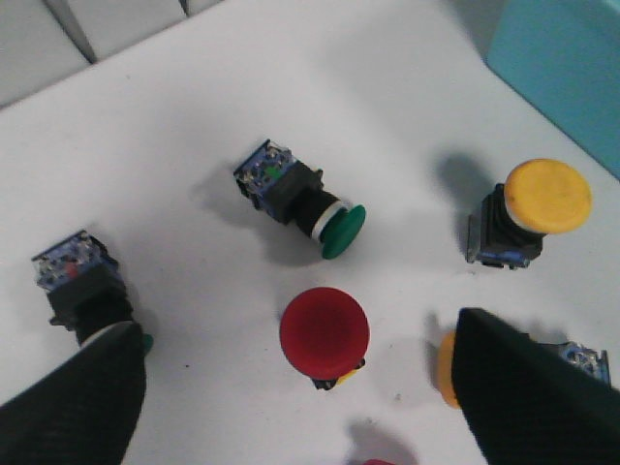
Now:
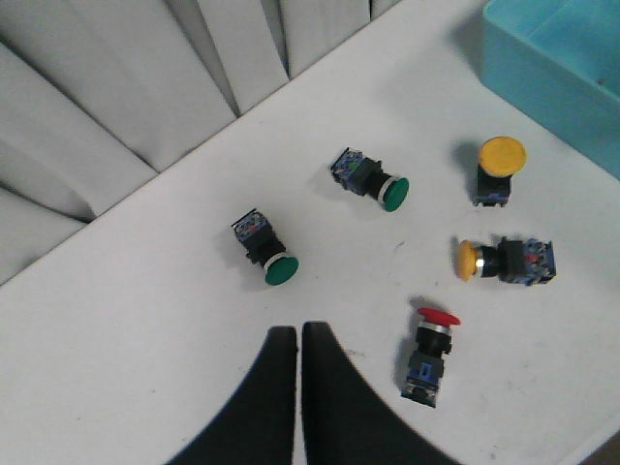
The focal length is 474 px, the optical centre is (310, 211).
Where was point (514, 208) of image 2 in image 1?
[533, 274]
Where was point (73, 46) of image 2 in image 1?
out of view
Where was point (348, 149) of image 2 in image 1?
[268, 143]
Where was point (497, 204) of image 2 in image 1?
[506, 266]
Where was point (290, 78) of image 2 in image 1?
[187, 14]
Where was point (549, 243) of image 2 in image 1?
[603, 355]
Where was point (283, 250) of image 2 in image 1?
[125, 316]
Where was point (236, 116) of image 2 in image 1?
[88, 62]
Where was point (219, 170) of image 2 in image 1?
[40, 150]
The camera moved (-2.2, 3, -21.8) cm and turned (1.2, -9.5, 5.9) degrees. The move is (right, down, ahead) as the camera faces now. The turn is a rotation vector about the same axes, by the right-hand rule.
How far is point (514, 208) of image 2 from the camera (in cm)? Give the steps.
Match in image 1: (533, 274)
Lens distortion: small
With the camera's turn undone = (533, 274) rotated by (-1.2, 9.5, -5.9) degrees = (646, 261)
Disparity in x = 646 - 514 = 132 px
Pixels from centre = 646 - 310 = 336 px
Depth = (focal length · move right - pixels from centre · move ahead) / disparity = (474 · (-2.2) - 336 · (-21.8)) / 132 = (-1042.8 - (-7324.8)) / 132 = 6282 / 132 = 47.6 cm
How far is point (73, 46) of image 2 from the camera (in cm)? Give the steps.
Match in image 1: out of view, so can't triangulate
Depth ≈ 37.9 cm
